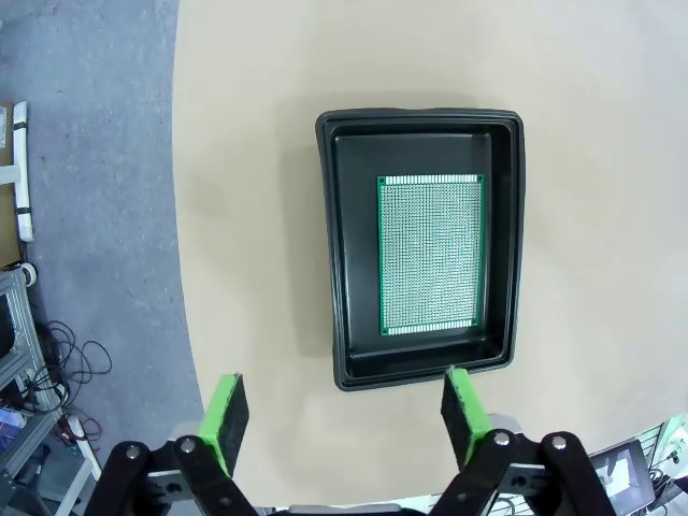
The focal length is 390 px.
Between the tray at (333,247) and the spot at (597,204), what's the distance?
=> Best guess: 23.5 centimetres.
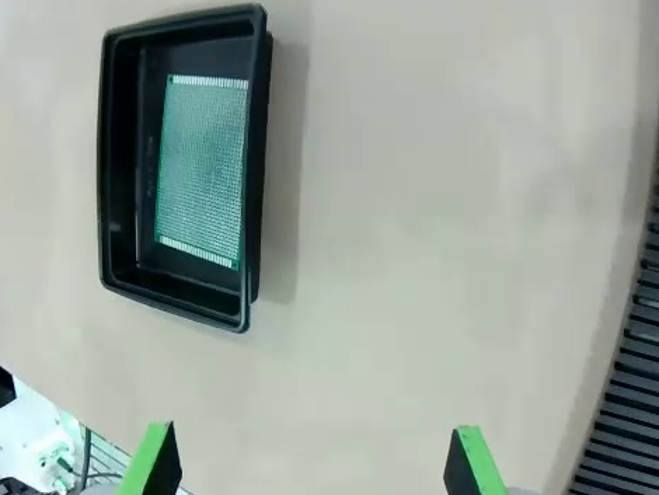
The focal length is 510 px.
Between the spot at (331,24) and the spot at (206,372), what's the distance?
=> Best guess: 25.4 centimetres.
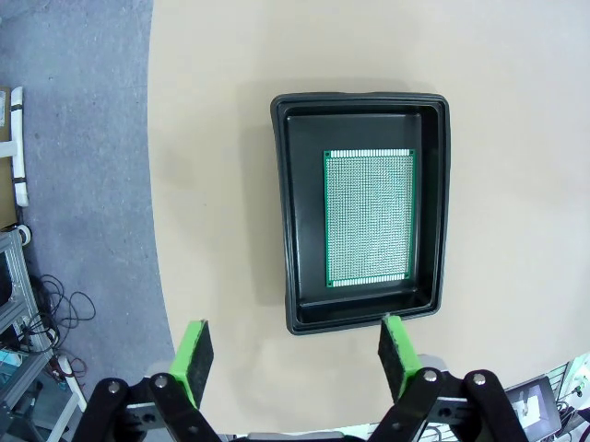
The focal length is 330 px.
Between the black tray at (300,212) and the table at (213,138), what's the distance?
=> Best guess: 9.2 centimetres.
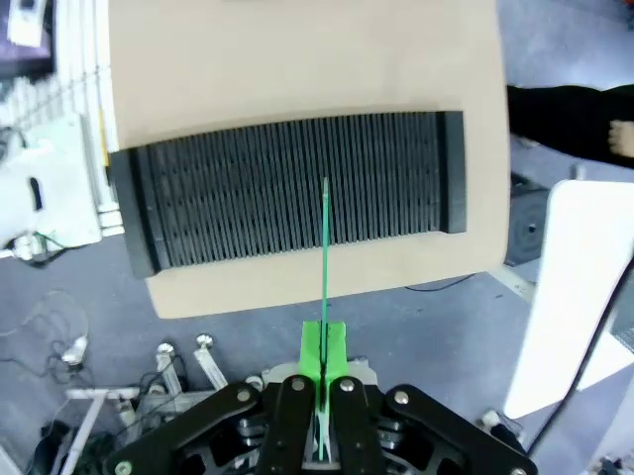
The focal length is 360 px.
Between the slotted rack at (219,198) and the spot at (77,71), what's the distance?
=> Best guess: 41.1 centimetres.
